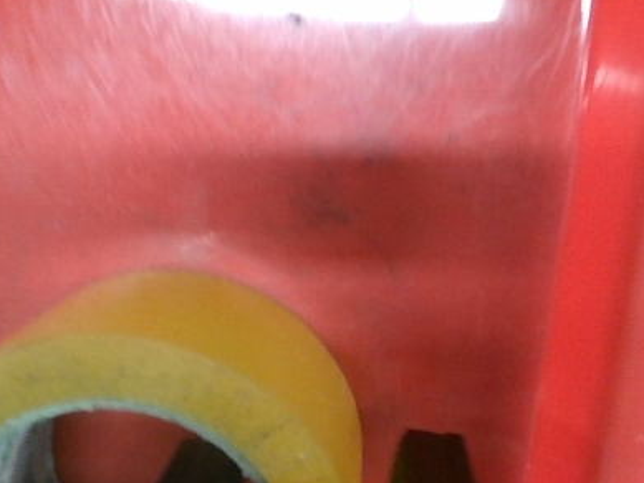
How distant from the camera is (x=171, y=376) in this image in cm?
13.8

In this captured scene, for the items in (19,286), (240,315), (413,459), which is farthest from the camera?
(19,286)

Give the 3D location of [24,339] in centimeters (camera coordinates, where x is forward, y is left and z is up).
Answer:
(14.5, 6.6, -2.2)

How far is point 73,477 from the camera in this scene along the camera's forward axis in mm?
198

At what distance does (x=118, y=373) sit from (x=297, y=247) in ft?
0.194

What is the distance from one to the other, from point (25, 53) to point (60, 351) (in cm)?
8.1

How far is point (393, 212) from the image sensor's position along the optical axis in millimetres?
172

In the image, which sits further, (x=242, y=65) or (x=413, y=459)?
(x=242, y=65)

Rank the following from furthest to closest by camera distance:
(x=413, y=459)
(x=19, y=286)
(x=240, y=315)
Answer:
(x=19, y=286)
(x=240, y=315)
(x=413, y=459)

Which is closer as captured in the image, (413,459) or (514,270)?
(413,459)

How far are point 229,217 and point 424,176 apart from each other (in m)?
0.054

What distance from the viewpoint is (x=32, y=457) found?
0.186 metres

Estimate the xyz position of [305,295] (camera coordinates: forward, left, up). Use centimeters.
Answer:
(17.9, 0.4, -1.5)

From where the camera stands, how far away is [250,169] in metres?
0.172

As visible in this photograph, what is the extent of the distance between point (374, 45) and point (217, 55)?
40mm

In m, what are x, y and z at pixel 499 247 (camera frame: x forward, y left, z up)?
(0.172, -0.048, -0.002)

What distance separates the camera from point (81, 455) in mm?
196

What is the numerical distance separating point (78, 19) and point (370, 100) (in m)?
0.076

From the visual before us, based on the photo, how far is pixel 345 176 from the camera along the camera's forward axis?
0.171 m

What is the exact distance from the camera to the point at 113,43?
16.7cm

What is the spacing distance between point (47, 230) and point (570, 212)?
0.142 metres

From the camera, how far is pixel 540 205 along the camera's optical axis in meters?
0.168

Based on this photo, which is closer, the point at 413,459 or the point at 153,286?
the point at 413,459
